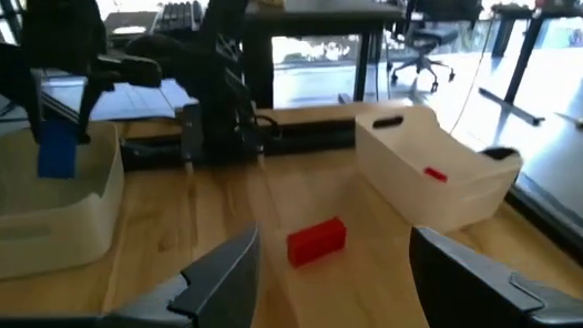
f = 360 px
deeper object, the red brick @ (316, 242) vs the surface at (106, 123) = The surface at (106, 123)
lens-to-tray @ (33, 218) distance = 32.9 cm
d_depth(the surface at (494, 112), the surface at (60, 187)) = 248.2 cm
